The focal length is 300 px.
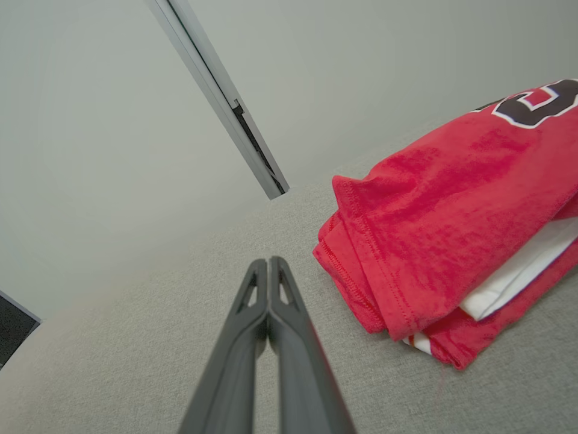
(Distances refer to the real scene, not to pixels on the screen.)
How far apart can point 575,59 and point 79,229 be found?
129.0 cm

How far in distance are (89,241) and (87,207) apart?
12.1cm

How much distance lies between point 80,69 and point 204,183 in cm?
37.6

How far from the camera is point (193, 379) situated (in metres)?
0.268

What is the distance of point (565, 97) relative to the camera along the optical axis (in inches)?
8.52

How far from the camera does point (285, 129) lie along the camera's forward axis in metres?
0.709

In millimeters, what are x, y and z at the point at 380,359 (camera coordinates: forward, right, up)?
(206, 62, -97)

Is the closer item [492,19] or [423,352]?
[423,352]

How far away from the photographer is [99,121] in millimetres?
670

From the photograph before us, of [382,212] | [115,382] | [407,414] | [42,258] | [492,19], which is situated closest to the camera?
[407,414]

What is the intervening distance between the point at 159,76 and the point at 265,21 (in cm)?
25.6

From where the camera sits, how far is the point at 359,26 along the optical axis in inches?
23.71

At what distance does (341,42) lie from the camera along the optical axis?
24.31 inches

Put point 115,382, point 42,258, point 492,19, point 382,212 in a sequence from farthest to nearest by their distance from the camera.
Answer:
point 42,258 → point 492,19 → point 115,382 → point 382,212

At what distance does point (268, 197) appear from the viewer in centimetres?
78.4

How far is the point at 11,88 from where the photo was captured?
612 mm

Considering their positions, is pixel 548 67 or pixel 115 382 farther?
pixel 548 67

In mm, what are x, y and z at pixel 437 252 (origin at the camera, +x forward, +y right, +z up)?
(196, 93, -23)

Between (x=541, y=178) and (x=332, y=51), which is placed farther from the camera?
(x=332, y=51)

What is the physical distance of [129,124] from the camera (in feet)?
2.226

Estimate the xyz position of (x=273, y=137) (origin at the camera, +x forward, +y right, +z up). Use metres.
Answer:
(0.717, -0.039, 0.193)

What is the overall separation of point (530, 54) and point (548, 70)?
6.1cm

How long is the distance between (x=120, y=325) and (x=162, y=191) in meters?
0.443
